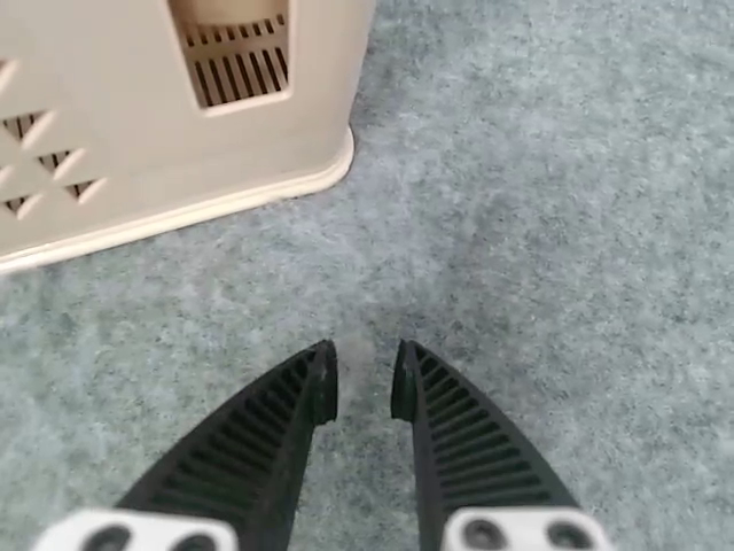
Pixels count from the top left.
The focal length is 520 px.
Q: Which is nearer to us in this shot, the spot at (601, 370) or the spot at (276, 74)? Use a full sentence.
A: In the depth comparison of the spot at (601, 370) and the spot at (276, 74), the closer one is the spot at (276, 74).
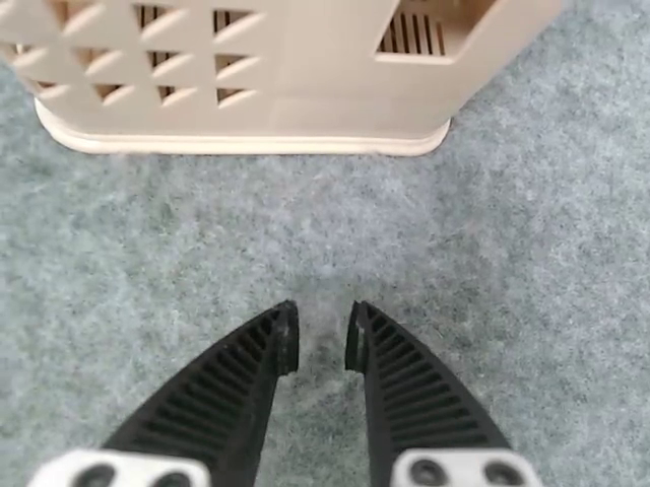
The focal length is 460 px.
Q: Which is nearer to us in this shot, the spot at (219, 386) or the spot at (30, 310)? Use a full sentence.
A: In the depth comparison of the spot at (219, 386) and the spot at (30, 310), the closer one is the spot at (219, 386).
